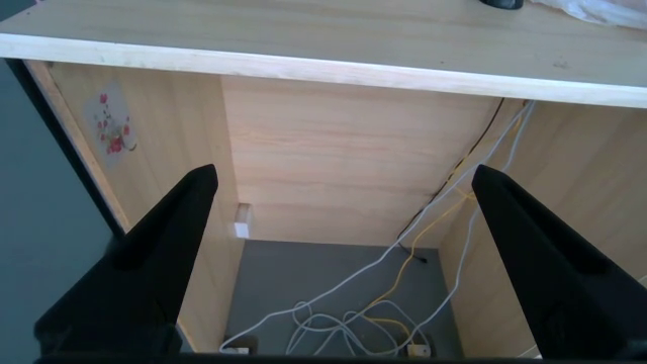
How far does the camera sit from the point at <428, 313>?
[A] 1126 millimetres [B] 2331 millimetres [C] 4827 millimetres [D] 544 millimetres
-> A
Can you tell if the point at <371, 268> is more than 2800 millimetres away from the camera?
[A] No [B] Yes
-> A
From this vantage point, how far off is the point at <150, 20>?
[A] 268 millimetres [B] 144 millimetres
-> A
What's the distance from my viewpoint to the point at <505, 80>?
[A] 421 millimetres [B] 245 millimetres
-> B
